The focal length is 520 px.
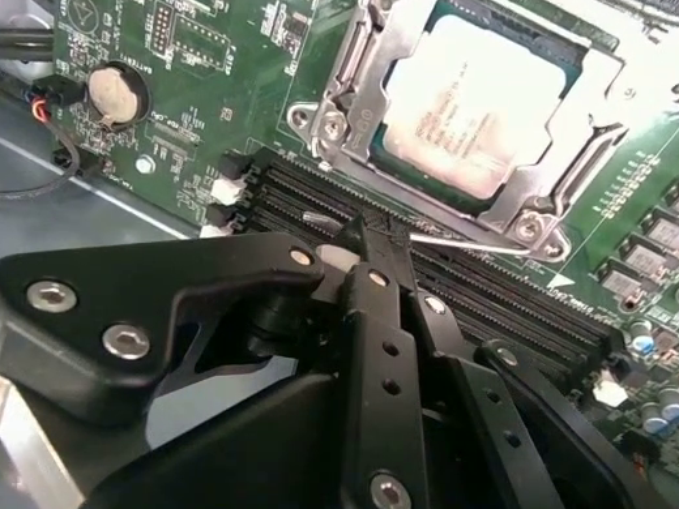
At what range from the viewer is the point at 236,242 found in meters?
0.104

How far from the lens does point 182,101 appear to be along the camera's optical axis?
0.602 feet

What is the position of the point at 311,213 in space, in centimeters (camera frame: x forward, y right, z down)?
(18.6, -1.0, -1.5)

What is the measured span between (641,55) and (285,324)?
11.3 centimetres

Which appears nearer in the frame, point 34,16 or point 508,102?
point 508,102

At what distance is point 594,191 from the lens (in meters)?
0.156

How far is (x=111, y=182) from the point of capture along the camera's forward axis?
21.1 cm

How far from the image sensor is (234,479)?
2.45 inches

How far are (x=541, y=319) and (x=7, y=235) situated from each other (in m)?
0.186

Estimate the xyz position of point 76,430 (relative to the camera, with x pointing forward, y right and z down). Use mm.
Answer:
(65, -34, 23)

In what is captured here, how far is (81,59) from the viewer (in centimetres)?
18.8

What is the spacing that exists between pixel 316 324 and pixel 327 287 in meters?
0.010

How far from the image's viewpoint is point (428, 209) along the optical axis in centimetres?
17.5

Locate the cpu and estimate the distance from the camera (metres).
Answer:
(478, 106), 0.146 metres

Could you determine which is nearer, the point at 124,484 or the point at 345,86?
the point at 124,484

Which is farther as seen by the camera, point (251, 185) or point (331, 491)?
point (251, 185)

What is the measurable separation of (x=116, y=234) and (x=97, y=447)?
14.4cm

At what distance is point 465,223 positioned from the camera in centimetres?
17.2
